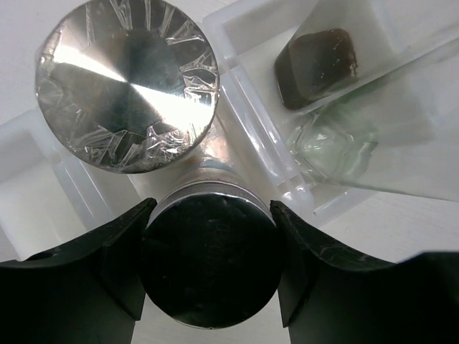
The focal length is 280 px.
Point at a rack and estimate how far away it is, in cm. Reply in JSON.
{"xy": [247, 135], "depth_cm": 18.5}
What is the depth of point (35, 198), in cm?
24.9
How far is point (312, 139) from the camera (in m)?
0.265
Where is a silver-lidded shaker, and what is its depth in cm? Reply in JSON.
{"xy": [129, 86], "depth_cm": 10.4}
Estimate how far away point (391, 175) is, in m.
0.234
